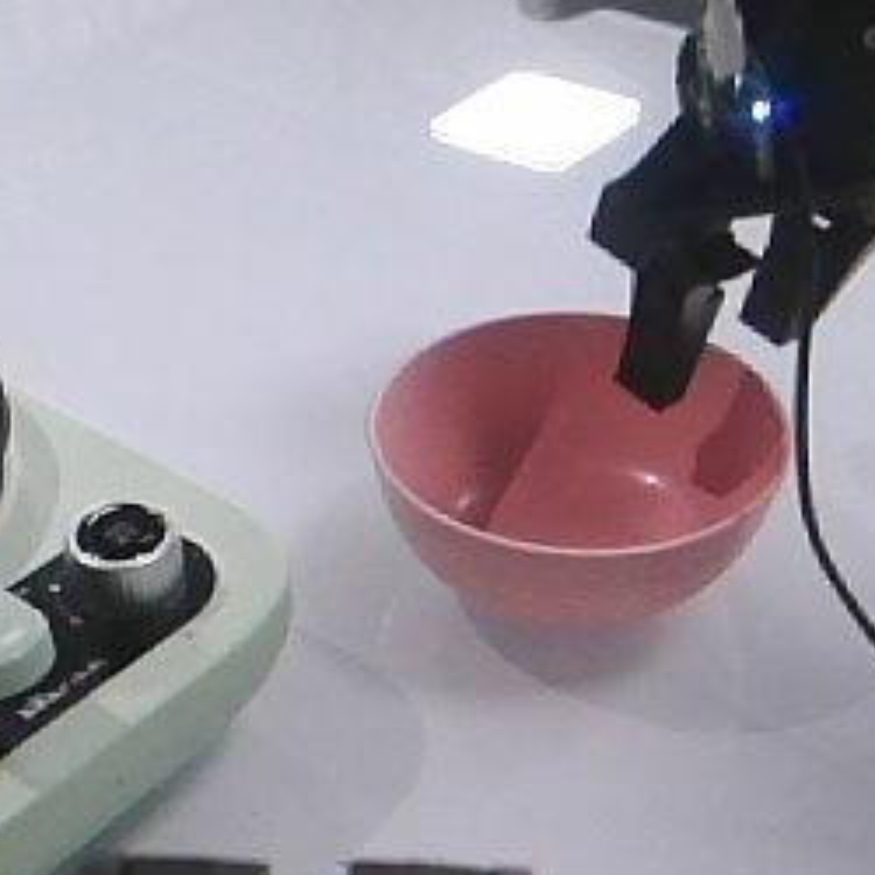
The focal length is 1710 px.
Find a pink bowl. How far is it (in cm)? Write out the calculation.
Pixel: (568, 505)
Opposite edges: (379, 470), (782, 470)
Size in the image = 782 - 379 = 403 px
Actual size ≈ 13.0 cm
Distance = focal length * actual size / size in the image = 1710 * 13.0 / 403 = 55.2 cm
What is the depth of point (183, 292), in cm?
74.3
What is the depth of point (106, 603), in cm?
48.1
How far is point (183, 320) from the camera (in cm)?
72.6
